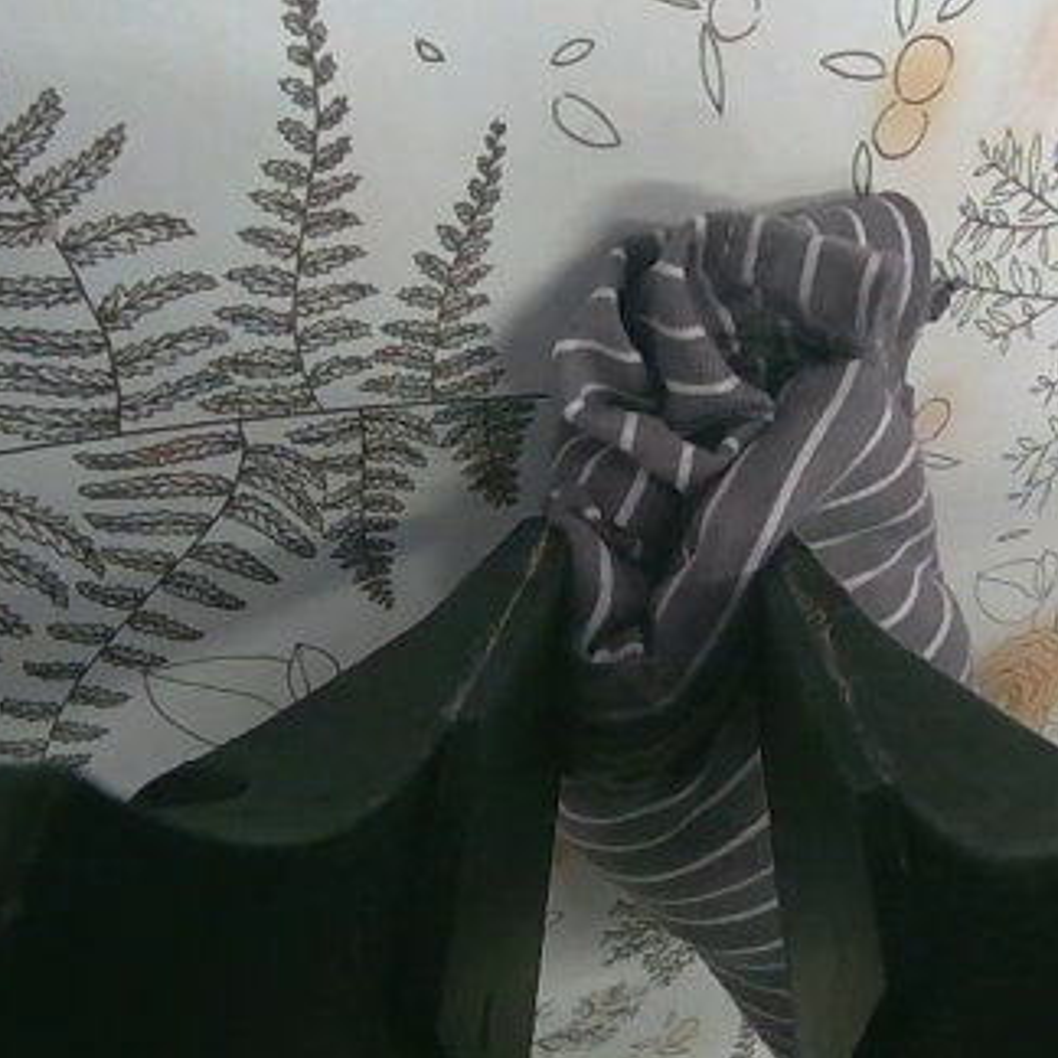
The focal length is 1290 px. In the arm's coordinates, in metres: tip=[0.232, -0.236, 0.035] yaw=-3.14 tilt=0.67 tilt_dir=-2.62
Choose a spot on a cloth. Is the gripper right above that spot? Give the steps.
Cloth: at (736, 396)
Spot straight below the gripper: (574, 475)
Error right in the picture ≈ 0.008 m
Error up in the picture ≈ 0.020 m
Picture right, in the arm's axes = (cos(yaw), sin(yaw)) = (cos(-3.14), sin(-3.14)) = (-1.000, -0.002)
Picture up, in the arm's axes = (-sin(yaw), cos(yaw)) = (0.002, -1.000)
Move = error right × picture right + error up × picture up = 0.008 × (-1.000, -0.002) + 0.020 × (0.002, -1.000) = (-0.008, -0.020) m
Goal = tip + move = (0.232, -0.236) + (-0.008, -0.020) = (0.224, -0.256) m
Distance to move = √((-0.008)² + (-0.020)²) = 0.022 m
Lined up (within 0.02 m)? 0.022 ≥ 0.02, so no
